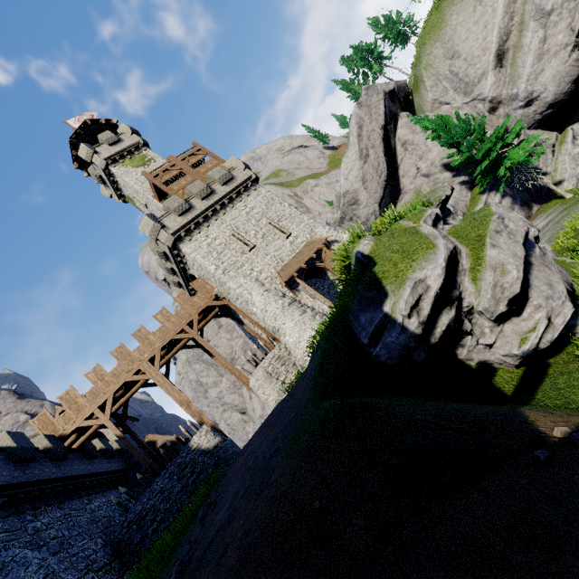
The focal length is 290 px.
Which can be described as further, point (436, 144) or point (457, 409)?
point (436, 144)

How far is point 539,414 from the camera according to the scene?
4.65 meters

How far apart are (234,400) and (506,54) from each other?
62.3m

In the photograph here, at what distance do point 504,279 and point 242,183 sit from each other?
80.2ft

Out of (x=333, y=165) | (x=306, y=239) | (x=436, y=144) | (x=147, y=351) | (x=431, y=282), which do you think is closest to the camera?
(x=431, y=282)

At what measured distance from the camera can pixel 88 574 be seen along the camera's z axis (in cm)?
1327

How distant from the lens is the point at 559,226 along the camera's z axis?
18812mm

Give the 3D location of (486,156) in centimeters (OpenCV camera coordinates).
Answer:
(1588, -1077, 2336)

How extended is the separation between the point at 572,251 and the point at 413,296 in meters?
14.9

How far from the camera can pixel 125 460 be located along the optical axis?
26.0 metres

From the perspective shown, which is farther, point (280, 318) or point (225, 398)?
point (225, 398)

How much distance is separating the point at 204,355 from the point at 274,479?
183 feet

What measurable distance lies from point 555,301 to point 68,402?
26.2 meters

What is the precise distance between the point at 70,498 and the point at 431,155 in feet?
132

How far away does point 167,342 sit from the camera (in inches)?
893

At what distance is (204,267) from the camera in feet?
75.7

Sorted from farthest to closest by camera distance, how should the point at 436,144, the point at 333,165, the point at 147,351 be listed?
the point at 333,165
the point at 436,144
the point at 147,351

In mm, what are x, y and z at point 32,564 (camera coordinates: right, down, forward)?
(-8939, 9536, 10055)

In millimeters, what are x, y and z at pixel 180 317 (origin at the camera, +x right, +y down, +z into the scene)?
(-8920, 2332, 23688)

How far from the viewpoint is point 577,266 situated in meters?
8.59

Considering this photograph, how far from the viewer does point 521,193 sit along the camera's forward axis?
2475 centimetres

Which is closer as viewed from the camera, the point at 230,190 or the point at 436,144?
the point at 230,190

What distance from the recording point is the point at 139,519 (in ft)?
54.7
